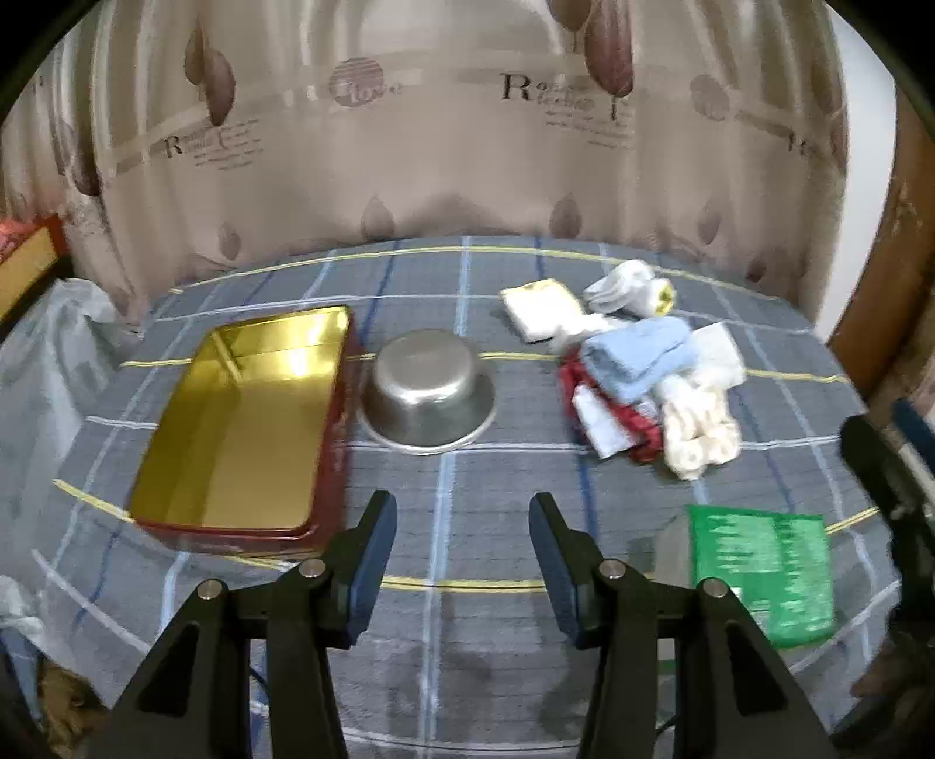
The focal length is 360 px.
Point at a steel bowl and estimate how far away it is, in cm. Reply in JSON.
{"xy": [430, 391], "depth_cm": 27.0}
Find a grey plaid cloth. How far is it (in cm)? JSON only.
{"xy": [462, 665], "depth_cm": 17.1}
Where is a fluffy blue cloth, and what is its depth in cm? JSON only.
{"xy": [628, 359], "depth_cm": 25.9}
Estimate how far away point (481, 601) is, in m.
0.198
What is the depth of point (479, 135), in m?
0.392
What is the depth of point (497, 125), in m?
0.381
